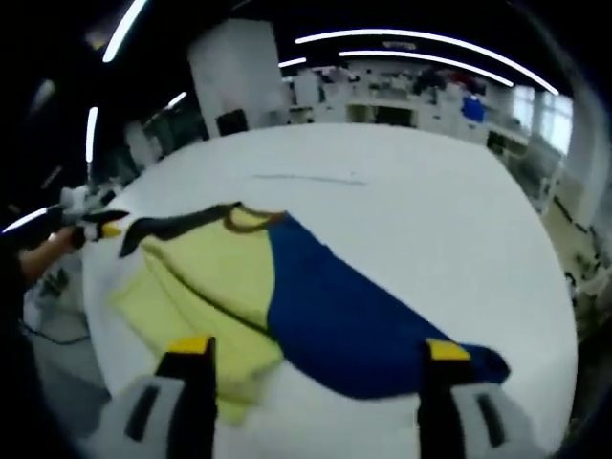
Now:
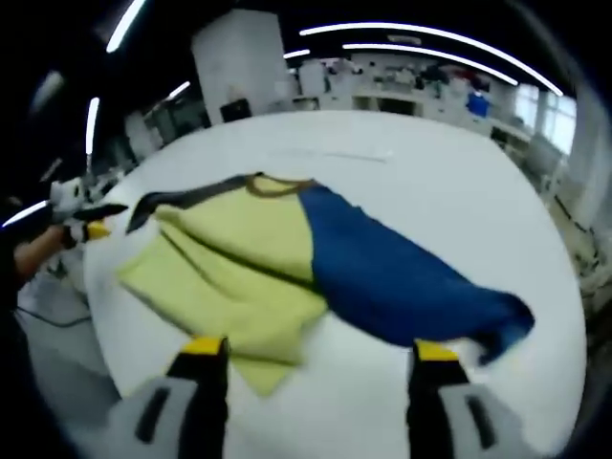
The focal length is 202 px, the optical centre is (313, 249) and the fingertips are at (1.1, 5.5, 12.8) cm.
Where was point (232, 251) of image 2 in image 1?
[204, 291]
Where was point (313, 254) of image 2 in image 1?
[271, 301]
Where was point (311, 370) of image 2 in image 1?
[265, 417]
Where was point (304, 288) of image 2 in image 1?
[263, 334]
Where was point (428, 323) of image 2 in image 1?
[381, 377]
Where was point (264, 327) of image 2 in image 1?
[227, 369]
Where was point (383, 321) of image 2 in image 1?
[335, 373]
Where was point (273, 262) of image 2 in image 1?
[236, 306]
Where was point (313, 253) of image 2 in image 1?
[271, 300]
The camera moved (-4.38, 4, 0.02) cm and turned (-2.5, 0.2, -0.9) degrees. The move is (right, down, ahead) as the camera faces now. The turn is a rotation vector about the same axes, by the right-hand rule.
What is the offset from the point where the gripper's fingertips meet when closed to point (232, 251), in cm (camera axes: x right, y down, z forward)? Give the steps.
Match in image 1: (204, 291)
Lens distortion: too large to triangulate
Depth by eye ≈ 22.4 cm
Right of the camera ≈ -9.5 cm
Down from the camera ≈ 0.2 cm
Offset = (right, down, depth) - fingertips = (-9.5, 0.2, 22.4) - (1.1, 5.5, 12.8) = (-10.6, -5.3, 9.6) cm
Would the fingertips close on that exact spot? no
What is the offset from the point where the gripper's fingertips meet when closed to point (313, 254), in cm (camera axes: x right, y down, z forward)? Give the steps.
Match in image 1: (271, 301)
Lens distortion: small
With the camera's turn undone = (271, 301) rotated by (2.5, -0.2, 0.9) degrees = (270, 291)
Disparity in x = 270 - 313 = -43 px
Pixels from centre = 270 - 313 = -43 px
Depth = (focal length * move right - pixels from centre * move ahead) / disparity = (202 * (-4.38) - (-43) * 0.02) / (-43) = (-884.76 - (-0.86)) / (-43) = -883.9 / (-43) = 20.6 cm
Right of the camera = (x - centre x) * depth / focal length = (313 - 313) * 20.6 / 202 = 0.0 cm
Down from the camera = (y - centre y) * depth / focal length = (254 - 249) * 20.6 / 202 = 0.5 cm
Offset = (right, down, depth) - fingertips = (0.0, 0.5, 20.6) - (1.1, 5.5, 12.8) = (-1.1, -5.0, 7.8) cm
Would the fingertips close on that exact spot? no
